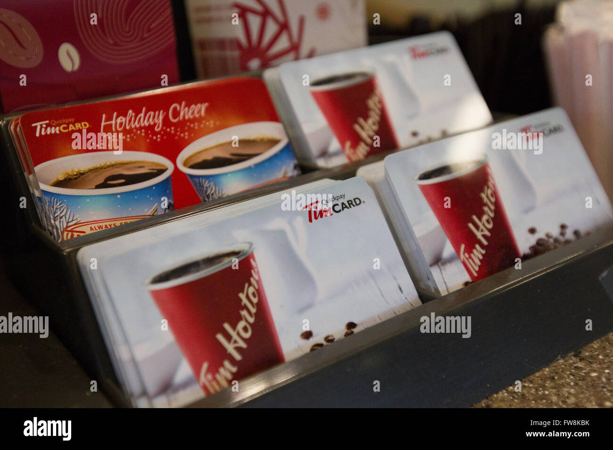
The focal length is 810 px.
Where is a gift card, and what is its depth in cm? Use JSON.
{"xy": [244, 287], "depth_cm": 22.5}
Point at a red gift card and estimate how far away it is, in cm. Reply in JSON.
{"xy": [153, 153], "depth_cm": 26.3}
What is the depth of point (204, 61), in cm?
32.0
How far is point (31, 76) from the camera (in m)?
0.261
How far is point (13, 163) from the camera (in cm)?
25.4
